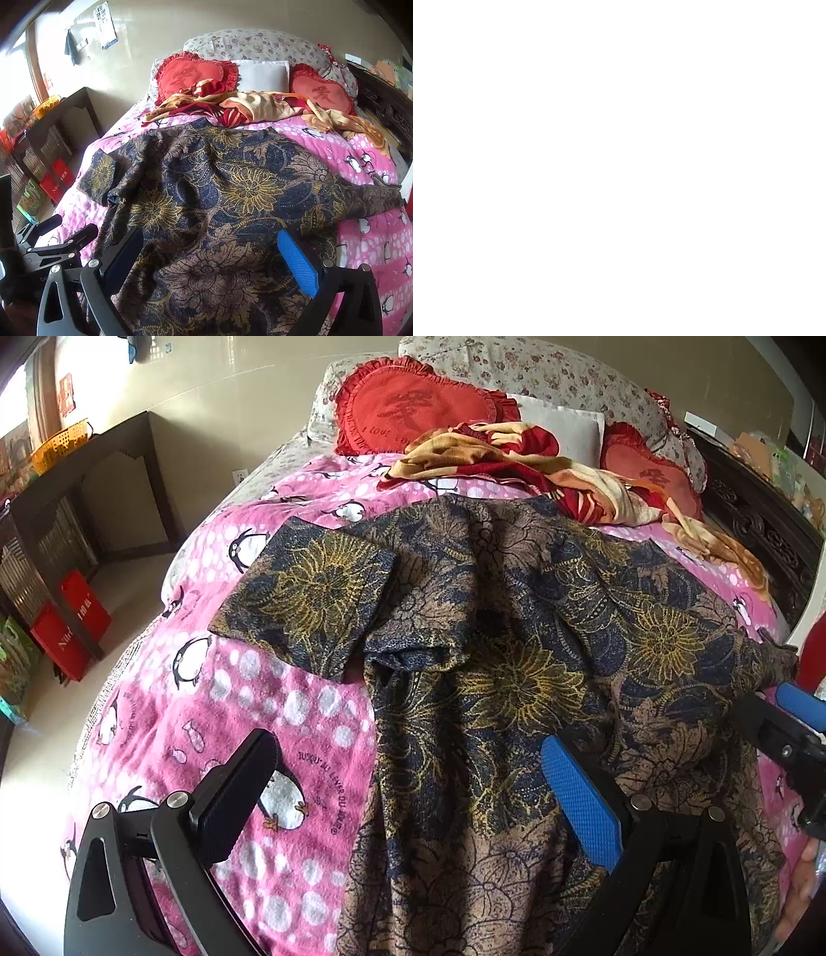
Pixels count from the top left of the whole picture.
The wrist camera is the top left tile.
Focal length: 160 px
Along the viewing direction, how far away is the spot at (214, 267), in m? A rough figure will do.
Roughly 0.18 m.

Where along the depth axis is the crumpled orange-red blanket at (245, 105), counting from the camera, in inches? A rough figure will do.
Around 13 in.

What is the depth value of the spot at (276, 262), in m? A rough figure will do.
Around 0.18 m.

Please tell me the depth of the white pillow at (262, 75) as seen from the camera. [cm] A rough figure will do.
Estimated at 59 cm.

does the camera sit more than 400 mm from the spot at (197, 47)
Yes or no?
yes

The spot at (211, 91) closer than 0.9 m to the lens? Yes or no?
yes

